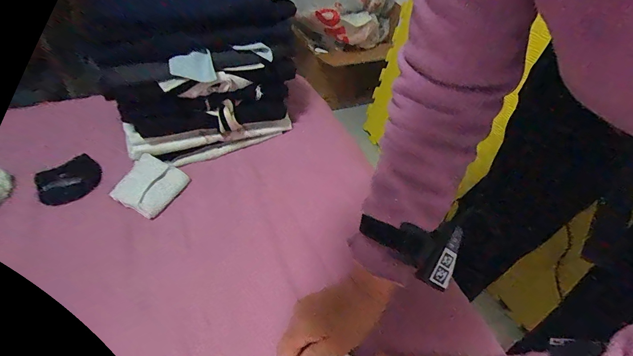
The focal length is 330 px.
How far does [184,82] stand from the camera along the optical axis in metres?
0.466

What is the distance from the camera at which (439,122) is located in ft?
1.014

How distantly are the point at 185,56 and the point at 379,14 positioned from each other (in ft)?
3.366

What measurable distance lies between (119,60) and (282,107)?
250 millimetres

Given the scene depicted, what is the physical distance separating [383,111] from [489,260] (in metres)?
1.001

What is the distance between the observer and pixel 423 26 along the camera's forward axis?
0.265 meters

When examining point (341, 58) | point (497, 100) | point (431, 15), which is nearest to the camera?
point (431, 15)

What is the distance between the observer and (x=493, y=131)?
0.314m

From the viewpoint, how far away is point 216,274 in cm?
62.2

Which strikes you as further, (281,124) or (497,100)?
(281,124)

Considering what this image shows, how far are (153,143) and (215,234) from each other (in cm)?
19.4

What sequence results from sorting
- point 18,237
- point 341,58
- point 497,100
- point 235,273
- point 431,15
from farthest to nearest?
point 341,58
point 235,273
point 18,237
point 497,100
point 431,15

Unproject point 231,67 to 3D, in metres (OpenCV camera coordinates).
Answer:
(-0.126, -0.163, 0.491)

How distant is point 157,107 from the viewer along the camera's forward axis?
0.486 metres

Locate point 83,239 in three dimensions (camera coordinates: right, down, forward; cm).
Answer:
(-35.4, 9.4, 50.7)

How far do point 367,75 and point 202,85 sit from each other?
92.1 centimetres

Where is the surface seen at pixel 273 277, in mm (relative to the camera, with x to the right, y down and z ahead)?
(-87, 202, 677)

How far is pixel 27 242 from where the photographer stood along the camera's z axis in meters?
0.477

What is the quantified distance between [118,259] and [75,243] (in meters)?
0.063

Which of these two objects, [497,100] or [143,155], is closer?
[497,100]

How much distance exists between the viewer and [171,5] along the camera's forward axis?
33.9 centimetres

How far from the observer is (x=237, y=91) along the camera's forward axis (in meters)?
0.519
